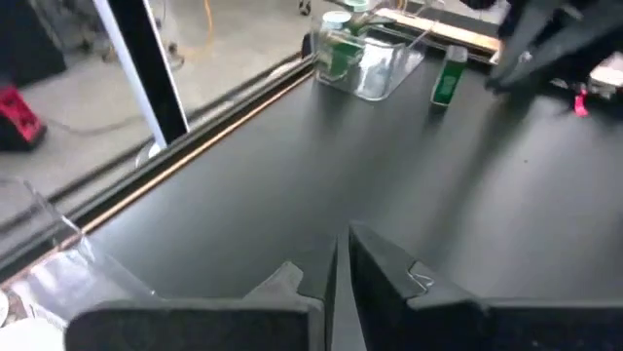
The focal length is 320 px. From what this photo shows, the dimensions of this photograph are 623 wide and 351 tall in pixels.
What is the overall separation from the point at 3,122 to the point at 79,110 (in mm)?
408

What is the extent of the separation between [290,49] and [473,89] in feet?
6.89

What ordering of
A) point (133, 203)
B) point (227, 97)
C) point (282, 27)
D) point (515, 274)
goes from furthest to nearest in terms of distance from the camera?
point (282, 27)
point (227, 97)
point (133, 203)
point (515, 274)

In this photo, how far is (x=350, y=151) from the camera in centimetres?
46.8

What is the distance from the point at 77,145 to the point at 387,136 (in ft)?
5.91

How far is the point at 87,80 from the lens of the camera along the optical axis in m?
2.08

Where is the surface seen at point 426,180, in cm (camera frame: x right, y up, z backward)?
(15.4, -0.3, -43.2)

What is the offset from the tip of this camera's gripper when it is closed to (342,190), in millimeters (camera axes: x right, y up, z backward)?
(27, 3, -308)

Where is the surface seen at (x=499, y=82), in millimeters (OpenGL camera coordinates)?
(115, 60, -195)

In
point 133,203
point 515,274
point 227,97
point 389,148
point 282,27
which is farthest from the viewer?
point 282,27

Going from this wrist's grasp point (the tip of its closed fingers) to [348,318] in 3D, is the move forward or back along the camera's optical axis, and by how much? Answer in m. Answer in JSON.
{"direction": "forward", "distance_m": 0.199}

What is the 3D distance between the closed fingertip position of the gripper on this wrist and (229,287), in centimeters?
25.6

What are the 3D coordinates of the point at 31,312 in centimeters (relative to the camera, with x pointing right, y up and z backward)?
(-20.3, -9.6, -22.5)

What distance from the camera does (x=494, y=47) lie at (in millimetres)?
667

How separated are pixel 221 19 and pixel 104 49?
38.30 inches

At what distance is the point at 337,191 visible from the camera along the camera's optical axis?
16.39 inches

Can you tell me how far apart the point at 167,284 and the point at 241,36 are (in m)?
2.62

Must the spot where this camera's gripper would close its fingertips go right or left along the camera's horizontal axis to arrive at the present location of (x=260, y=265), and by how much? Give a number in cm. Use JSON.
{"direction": "left", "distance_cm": 6.9}

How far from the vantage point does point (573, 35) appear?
19.1cm

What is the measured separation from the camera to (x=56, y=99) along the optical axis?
1927 mm

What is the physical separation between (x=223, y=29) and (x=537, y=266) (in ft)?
9.44

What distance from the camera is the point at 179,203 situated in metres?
0.40

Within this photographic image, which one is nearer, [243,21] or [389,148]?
[389,148]

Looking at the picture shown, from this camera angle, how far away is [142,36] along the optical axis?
3.828 ft

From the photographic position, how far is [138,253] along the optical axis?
0.35 meters

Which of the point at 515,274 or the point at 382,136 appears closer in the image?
the point at 515,274
